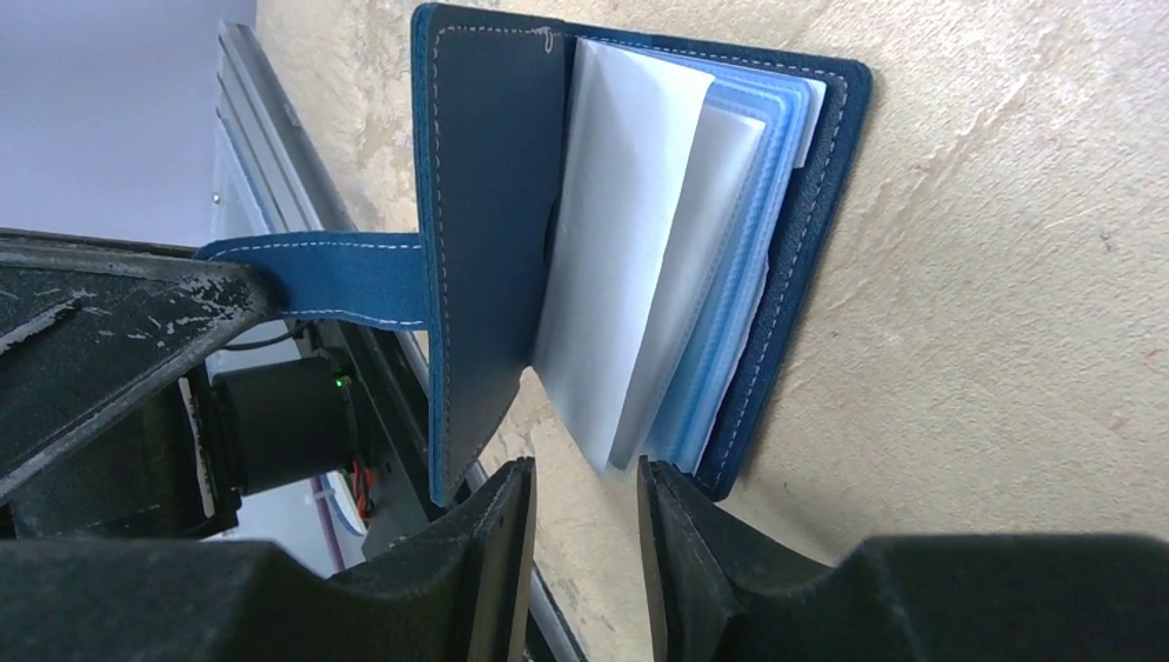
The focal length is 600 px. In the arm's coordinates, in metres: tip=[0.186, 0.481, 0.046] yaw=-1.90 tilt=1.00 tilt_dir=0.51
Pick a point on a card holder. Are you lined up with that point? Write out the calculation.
Card holder: pixel (492, 58)
Spot straight below the gripper: (632, 469)
Offset right in the picture ≈ 0.004 m
Offset up in the picture ≈ 0.092 m
Picture right, in the arm's axes = (cos(yaw), sin(yaw)) = (cos(-1.90), sin(-1.90)) = (-0.323, -0.946)
Picture up, in the arm's axes = (-sin(yaw), cos(yaw)) = (0.946, -0.323)
Move = offset right * picture right + offset up * picture up = 0.004 * (-0.323, -0.946) + 0.092 * (0.946, -0.323) = (0.086, -0.034) m
Goal = tip + move = (0.186, 0.481) + (0.086, -0.034) = (0.272, 0.447) m
Length of the move = sqrt(0.086^2 + (-0.034)^2) = 0.092 m
Lined up (within 0.02 m)? 0.092 >= 0.02, so no
